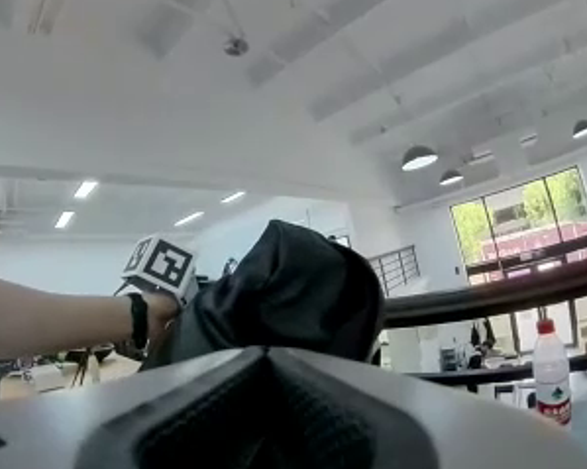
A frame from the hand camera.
Prompt: Which of the two, the spot at pixel <226, 77> or the spot at pixel <534, 332>, is further from the camera?
Response: The more distant is the spot at pixel <534, 332>.

Prompt: Which of the two, the spot at pixel <440, 358> or the spot at pixel <248, 154>, is further from the camera?
Response: The more distant is the spot at pixel <440, 358>.

Prompt: Which of the two, the spot at pixel <150, 53> or the spot at pixel <246, 48>, is further from the camera?
Response: The more distant is the spot at pixel <150, 53>.

Prompt: Find the real distance, not the image one, between the spot at pixel <440, 358> and the spot at pixel <248, 154>.
Response: Estimated: 668 centimetres.

Prompt: Give me the depth of the spot at pixel <452, 203>.
Response: 642 centimetres.

